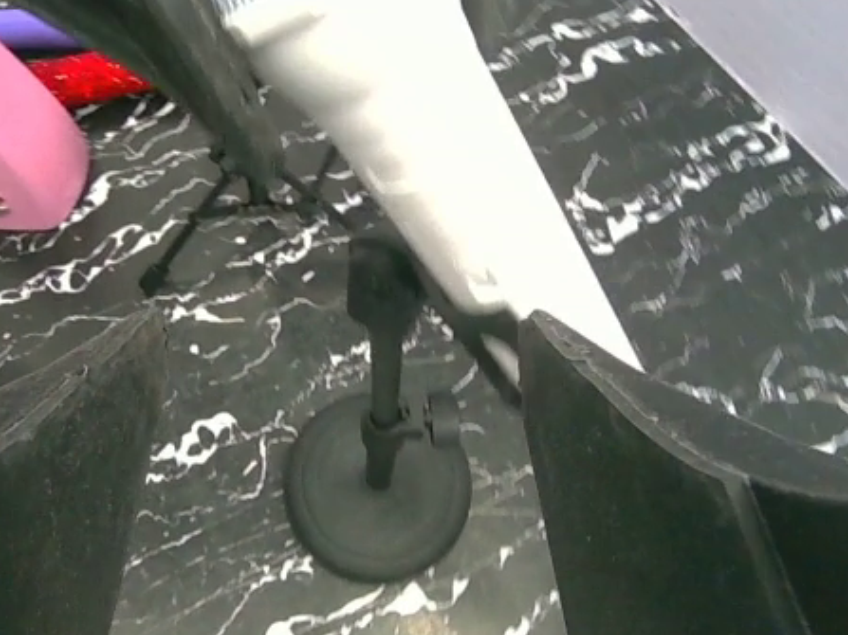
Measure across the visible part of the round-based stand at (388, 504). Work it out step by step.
Real size: about 11.4 cm
Edges: (291, 454), (456, 539)
Apparent size = sqrt((456 - 291)^2 + (539 - 454)^2) = 186 px
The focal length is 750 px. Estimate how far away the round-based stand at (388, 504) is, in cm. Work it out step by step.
Distance from the camera = focal length * real size / apparent size = 750 * 11.4 / 186 = 46.0 cm
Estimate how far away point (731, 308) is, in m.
0.53
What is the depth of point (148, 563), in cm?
44.2
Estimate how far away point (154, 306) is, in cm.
53.1
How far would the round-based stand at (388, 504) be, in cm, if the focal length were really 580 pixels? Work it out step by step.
Distance from the camera = focal length * real size / apparent size = 580 * 11.4 / 186 = 35.5 cm
